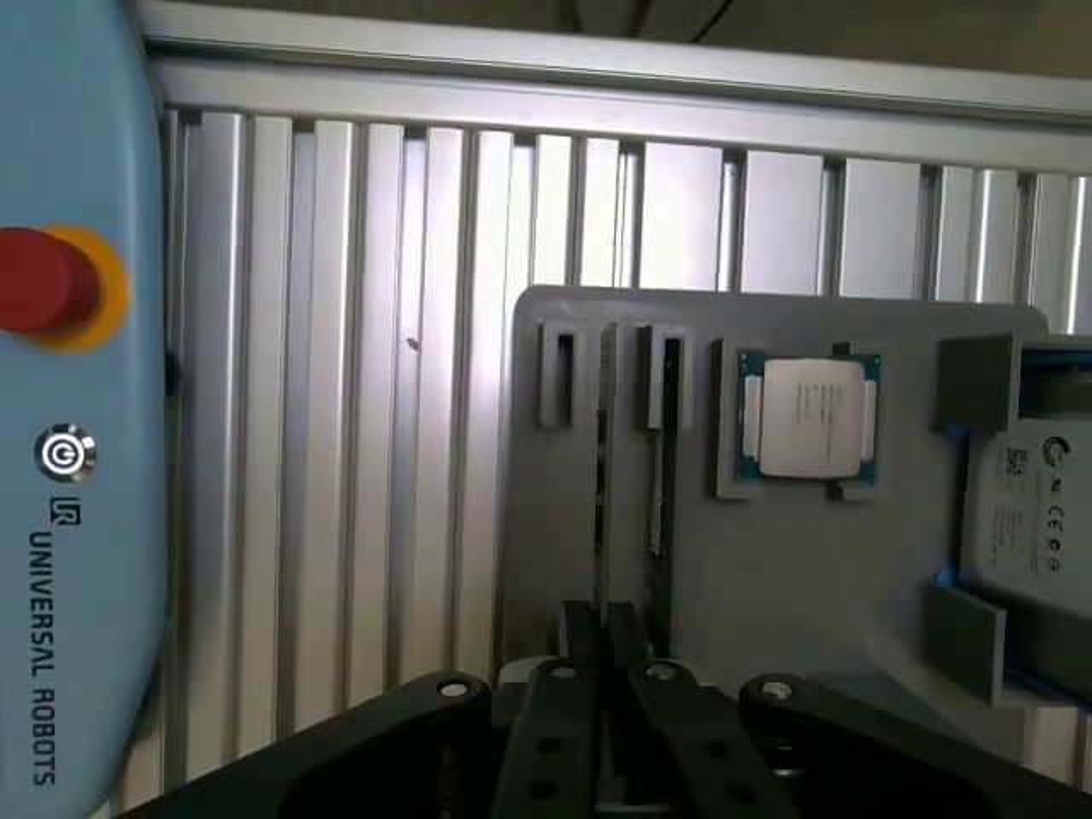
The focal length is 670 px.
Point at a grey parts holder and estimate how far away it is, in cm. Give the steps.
Pixel: (790, 579)
Edges: (507, 488), (953, 518)
Size in the image = √((953 - 507)² + (518 - 488)²) = 447 px
Physical size ≈ 17.2 cm
Depth = focal length × physical size / size in the image = 670 × 17.2 / 447 = 25.8 cm
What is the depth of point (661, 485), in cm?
24.4
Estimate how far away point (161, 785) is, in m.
0.248
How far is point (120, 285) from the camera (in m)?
0.199
